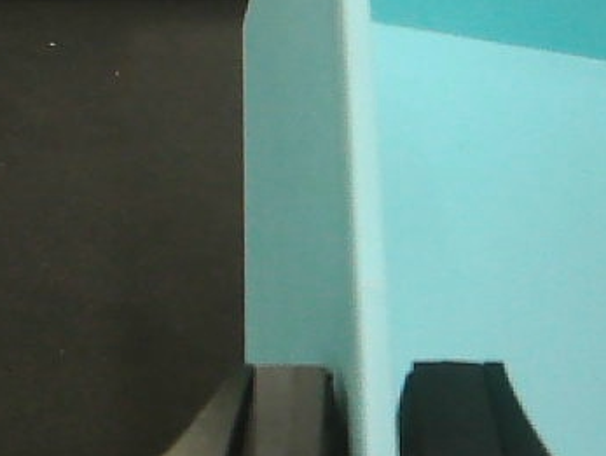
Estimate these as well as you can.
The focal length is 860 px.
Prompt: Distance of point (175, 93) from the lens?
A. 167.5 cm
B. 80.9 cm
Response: B

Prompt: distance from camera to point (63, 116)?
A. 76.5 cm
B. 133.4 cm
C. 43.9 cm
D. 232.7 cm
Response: A

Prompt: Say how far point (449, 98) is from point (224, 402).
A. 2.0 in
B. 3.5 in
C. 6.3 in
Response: C

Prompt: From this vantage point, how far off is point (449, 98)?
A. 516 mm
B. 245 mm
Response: B

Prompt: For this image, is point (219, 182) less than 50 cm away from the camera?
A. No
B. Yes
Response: A

